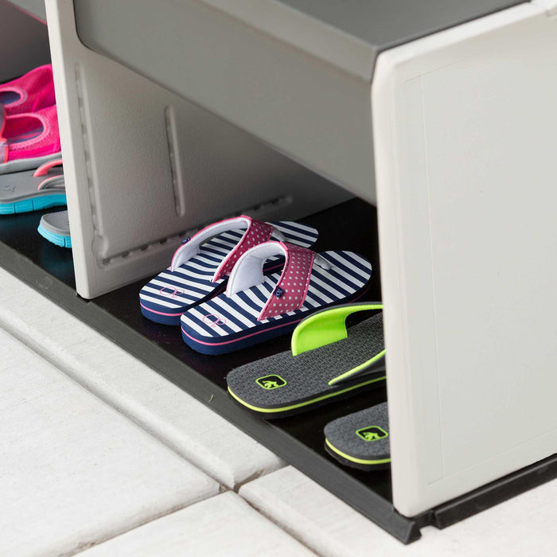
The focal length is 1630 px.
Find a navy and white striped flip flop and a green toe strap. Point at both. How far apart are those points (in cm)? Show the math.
Navy and white striped flip flop: pixel (273, 297), depth ≈ 144.0 cm
Green toe strap: pixel (333, 333), depth ≈ 140.7 cm
Difference in the image plane ≈ 6.1 cm
Depth difference = 144.0 − 140.7 = 3.3 cm
Total distance = √(difference in the image plane² + depth difference²) = √(6.1² + 3.3²) = 6.9 cm
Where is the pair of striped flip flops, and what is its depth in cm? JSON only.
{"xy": [249, 282], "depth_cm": 149.6}
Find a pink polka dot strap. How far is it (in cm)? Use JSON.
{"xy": [286, 281], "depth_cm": 145.0}
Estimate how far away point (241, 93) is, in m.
1.250
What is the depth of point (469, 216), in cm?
117.2
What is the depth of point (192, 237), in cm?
154.4
